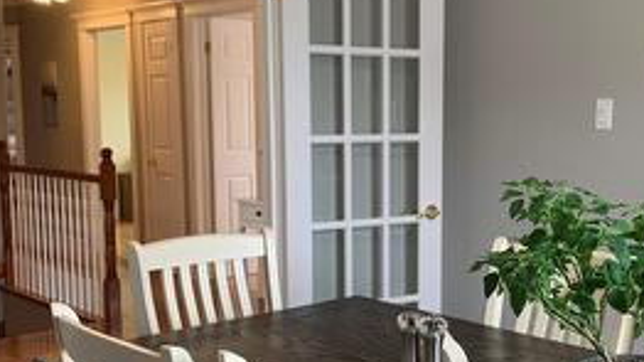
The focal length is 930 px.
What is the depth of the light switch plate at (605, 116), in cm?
360.4
